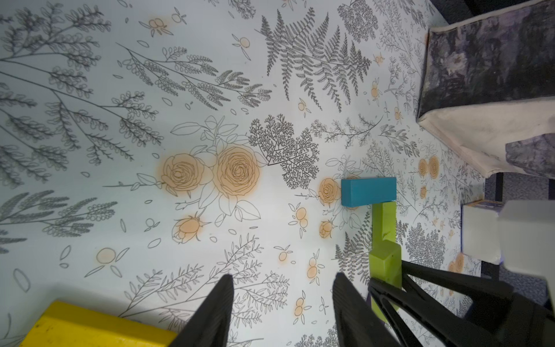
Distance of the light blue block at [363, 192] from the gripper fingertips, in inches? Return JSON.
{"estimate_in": 6.4}

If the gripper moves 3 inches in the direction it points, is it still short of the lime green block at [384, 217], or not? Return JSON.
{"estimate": true}

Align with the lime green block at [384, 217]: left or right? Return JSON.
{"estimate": "right"}

